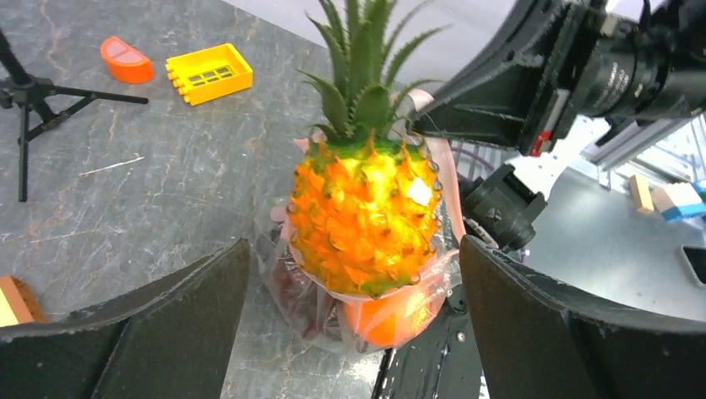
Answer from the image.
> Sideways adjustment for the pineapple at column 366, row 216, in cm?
0.7 right
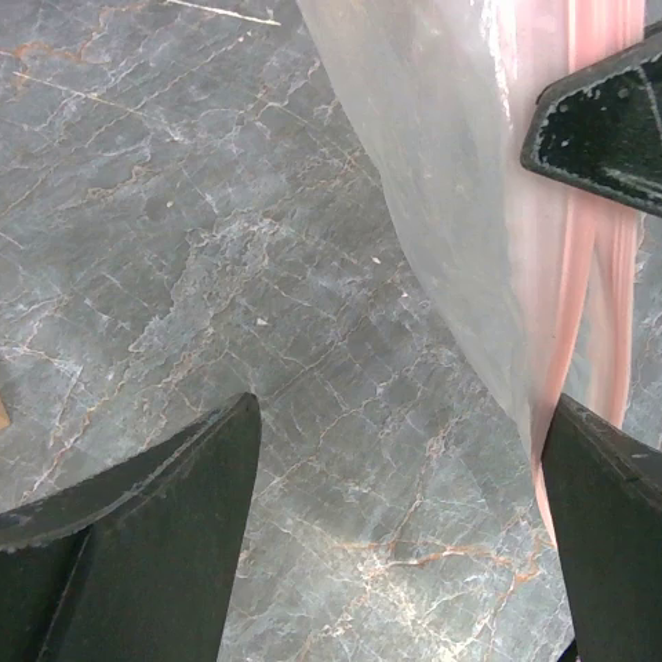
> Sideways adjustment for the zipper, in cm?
3.6 right
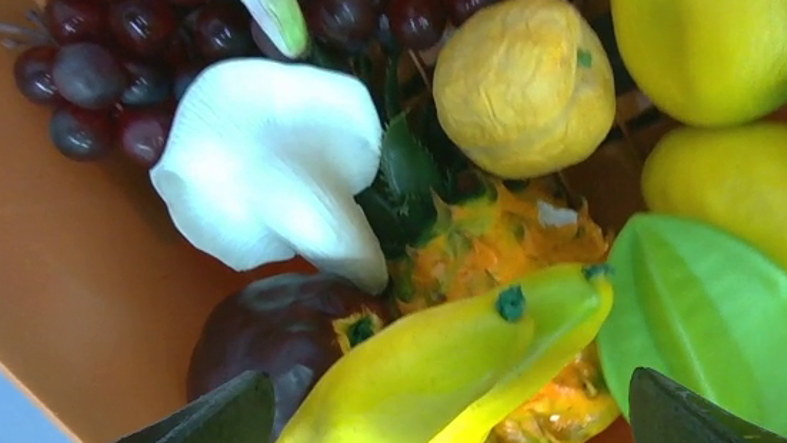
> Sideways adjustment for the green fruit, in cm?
7.5 right
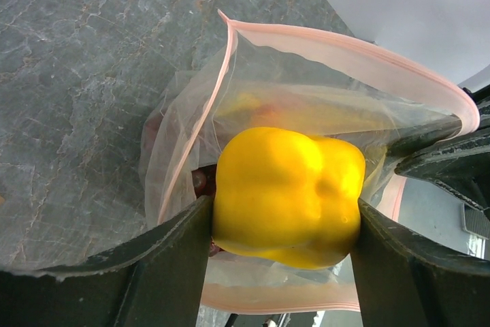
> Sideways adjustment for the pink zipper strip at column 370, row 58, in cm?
3.4 right
